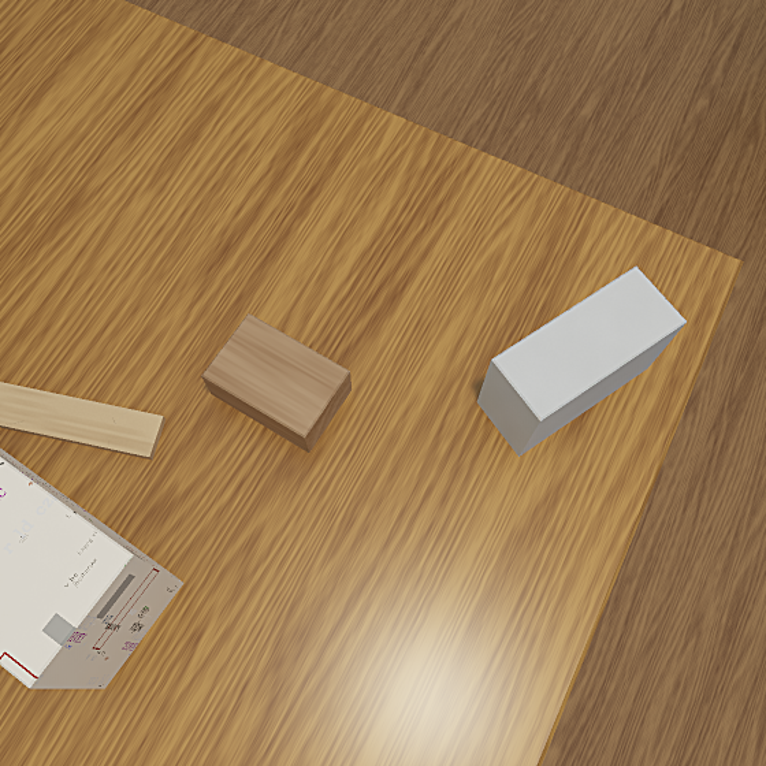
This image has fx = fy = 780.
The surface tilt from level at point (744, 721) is 0 deg.
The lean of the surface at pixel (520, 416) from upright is 0 deg.
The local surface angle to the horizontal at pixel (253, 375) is 0 deg.
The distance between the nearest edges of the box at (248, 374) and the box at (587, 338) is 5.9 cm.
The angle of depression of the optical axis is 69 deg.
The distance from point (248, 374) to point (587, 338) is 14.7 cm.
